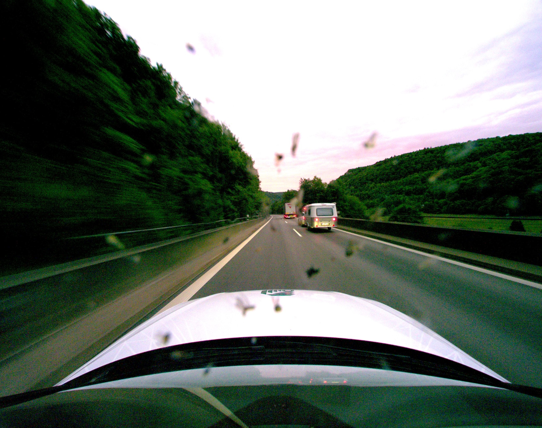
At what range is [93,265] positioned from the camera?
10.1ft

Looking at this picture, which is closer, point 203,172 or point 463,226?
point 463,226

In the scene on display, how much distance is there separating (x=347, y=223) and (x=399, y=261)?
12.0 m

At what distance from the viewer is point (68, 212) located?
666 cm

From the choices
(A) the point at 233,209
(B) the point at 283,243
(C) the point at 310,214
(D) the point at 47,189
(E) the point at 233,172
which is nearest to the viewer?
(D) the point at 47,189

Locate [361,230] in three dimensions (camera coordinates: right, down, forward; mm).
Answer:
(6040, 1206, 14140)

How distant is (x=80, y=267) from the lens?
2842mm

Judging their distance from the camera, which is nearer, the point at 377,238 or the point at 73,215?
the point at 73,215

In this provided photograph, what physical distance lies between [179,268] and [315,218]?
10515 millimetres

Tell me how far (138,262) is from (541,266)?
8.86 meters

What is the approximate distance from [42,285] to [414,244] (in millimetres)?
10175

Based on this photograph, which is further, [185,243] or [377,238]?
[377,238]

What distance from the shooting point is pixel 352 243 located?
9467mm

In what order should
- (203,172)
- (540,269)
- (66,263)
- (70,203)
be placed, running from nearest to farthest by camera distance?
(66,263)
(540,269)
(70,203)
(203,172)

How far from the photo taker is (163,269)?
492cm

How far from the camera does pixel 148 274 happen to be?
427cm

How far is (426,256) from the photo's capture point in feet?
21.8

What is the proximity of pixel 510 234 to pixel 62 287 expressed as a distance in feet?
30.7

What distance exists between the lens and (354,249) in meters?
8.09

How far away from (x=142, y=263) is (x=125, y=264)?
0.52 m

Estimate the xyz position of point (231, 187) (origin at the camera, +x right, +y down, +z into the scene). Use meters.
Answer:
(-9.67, -5.69, 45.60)

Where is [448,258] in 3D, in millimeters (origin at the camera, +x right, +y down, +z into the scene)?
(5337, 1398, 6236)

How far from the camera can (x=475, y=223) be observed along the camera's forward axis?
649cm
